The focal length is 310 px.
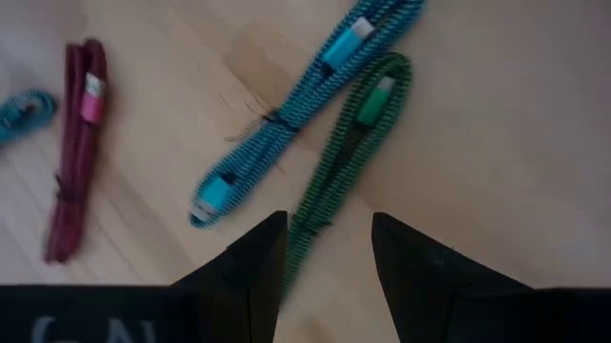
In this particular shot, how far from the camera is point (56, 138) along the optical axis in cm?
24.5

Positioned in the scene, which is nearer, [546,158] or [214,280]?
[214,280]

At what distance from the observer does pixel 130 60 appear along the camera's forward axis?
21.0 centimetres

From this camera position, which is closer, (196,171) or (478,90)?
(478,90)

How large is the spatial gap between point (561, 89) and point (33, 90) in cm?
35.2

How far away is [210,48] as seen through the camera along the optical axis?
187mm

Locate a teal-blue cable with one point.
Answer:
(286, 119)

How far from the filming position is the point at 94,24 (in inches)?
8.61

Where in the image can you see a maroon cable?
(74,143)

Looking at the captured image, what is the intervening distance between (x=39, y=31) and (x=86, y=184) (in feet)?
0.42

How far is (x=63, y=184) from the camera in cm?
23.1

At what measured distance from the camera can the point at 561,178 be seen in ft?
0.44

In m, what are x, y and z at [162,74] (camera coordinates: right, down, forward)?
(-0.095, -0.066, 0.202)

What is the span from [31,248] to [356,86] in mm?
317

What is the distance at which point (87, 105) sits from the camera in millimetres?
212

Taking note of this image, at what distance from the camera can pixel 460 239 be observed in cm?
15.1

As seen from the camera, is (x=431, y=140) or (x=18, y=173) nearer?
(x=431, y=140)

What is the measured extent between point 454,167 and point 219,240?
0.479 ft

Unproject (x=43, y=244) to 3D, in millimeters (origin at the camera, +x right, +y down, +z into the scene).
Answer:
(-230, 61, 266)
